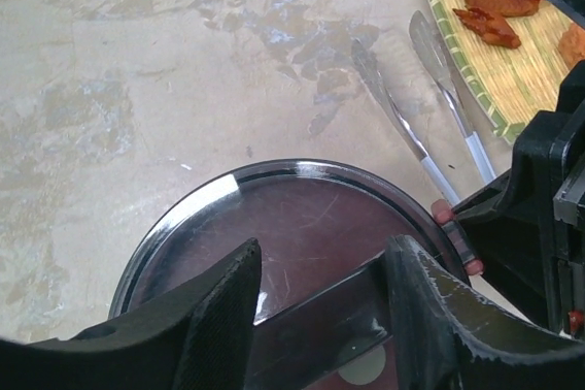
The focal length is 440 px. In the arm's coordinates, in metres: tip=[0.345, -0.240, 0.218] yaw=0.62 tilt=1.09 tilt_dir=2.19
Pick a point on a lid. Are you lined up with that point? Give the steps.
Lid: at (321, 213)
Going straight down, the gripper lands at: (333, 248)
Gap right in the picture ≈ -0.005 m
Gap up in the picture ≈ 0.015 m
Picture right, in the arm's axes = (cos(yaw), sin(yaw)) = (cos(0.62), sin(0.62)) = (0.814, 0.581)
Picture up, in the arm's axes = (-sin(yaw), cos(yaw)) = (-0.581, 0.814)
Move = gap right × picture right + gap up × picture up = -0.005 × (0.814, 0.581) + 0.015 × (-0.581, 0.814) = (-0.013, 0.009) m
New position = tip + move = (0.345, -0.240) + (-0.013, 0.009) = (0.332, -0.231) m
Distance to move = √((-0.013)² + 0.009²) = 0.016 m
Lined up (within 0.02 m)? 0.016 < 0.02, so yes
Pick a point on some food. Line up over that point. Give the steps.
Food: at (485, 24)
Going straight down, the gripper lands at: (333, 248)
Gap right in the picture ≈ 0.122 m
Gap up in the picture ≈ 0.204 m
Picture right, in the arm's axes = (cos(yaw), sin(yaw)) = (cos(0.62), sin(0.62)) = (0.814, 0.581)
Picture up, in the arm's axes = (-sin(yaw), cos(yaw)) = (-0.581, 0.814)
Move = gap right × picture right + gap up × picture up = 0.122 × (0.814, 0.581) + 0.204 × (-0.581, 0.814) = (-0.019, 0.237) m
New position = tip + move = (0.345, -0.240) + (-0.019, 0.237) = (0.326, -0.003) m
Distance to move = √((-0.019)² + 0.237²) = 0.238 m
Lined up already (within 0.02 m)? 0.238 ≥ 0.02, so no
